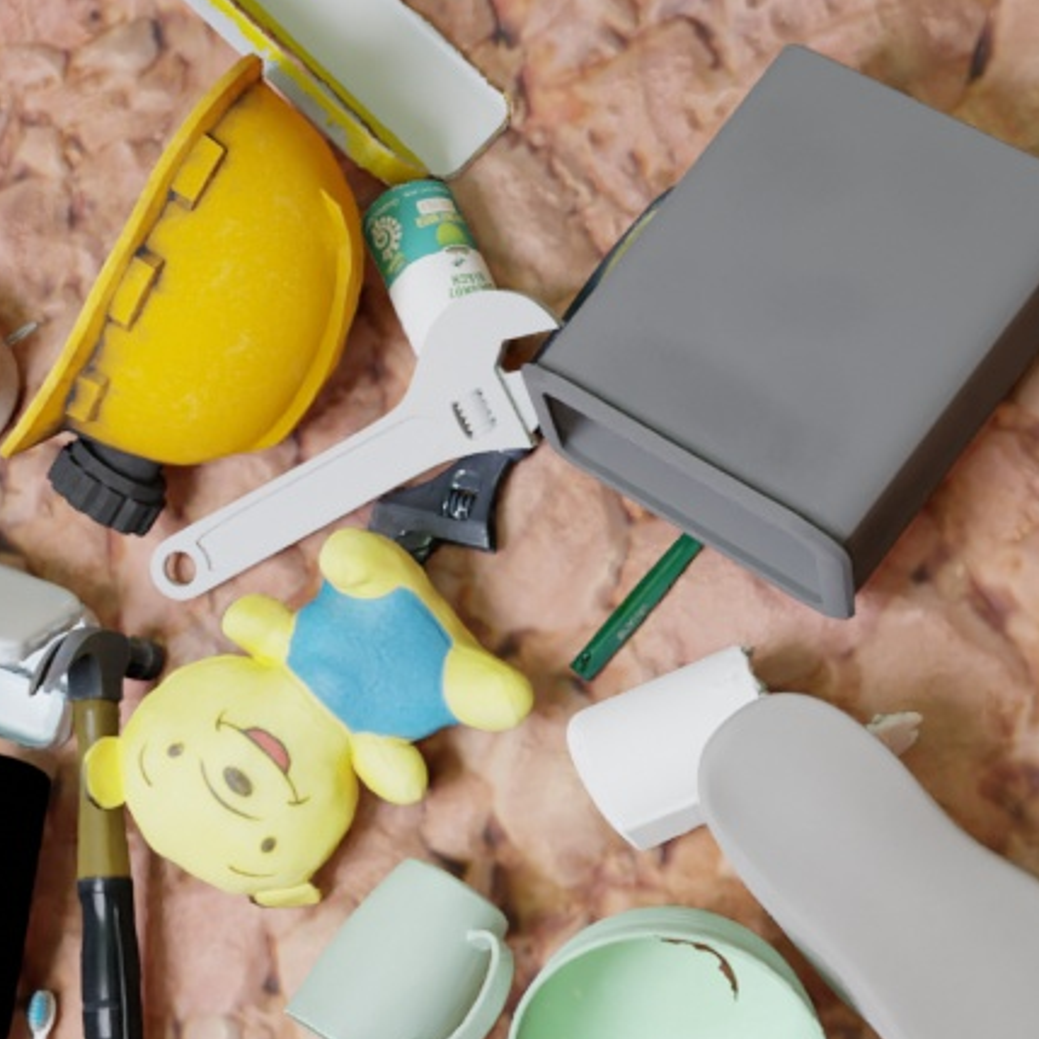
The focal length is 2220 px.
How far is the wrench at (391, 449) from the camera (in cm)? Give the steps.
Edges: (173, 600), (537, 301)
Real span across the line of sight ≈ 25.6 cm
Span in pixels = √((537 - 173)² + (600 - 301)²) = 471 px
Depth = focal length × real span / span in pixels = 2220 × 25.6 / 471 = 120.7 cm
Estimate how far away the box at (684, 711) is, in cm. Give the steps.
Edges: (612, 828), (910, 713)
Real span across the line of sight ≈ 15.9 cm
Span in pixels = √((910 - 612)² + (828 - 713)²) = 319 px
Depth = focal length × real span / span in pixels = 2220 × 15.9 / 319 = 110.7 cm
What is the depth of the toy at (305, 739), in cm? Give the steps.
Edges: (147, 847), (433, 581)
Real span across the line of sight ≈ 20.8 cm
Span in pixels = √((433 - 147)² + (847 - 581)²) = 391 px
Depth = focal length × real span / span in pixels = 2220 × 20.8 / 391 = 118.1 cm
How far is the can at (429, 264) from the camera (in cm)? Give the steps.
Edges: (387, 188), (445, 312)
Real span across the line of sight ≈ 7.5 cm
Span in pixels = √((445 - 387)² + (312 - 188)²) = 137 px
Depth = focal length × real span / span in pixels = 2220 × 7.5 / 137 = 121.5 cm
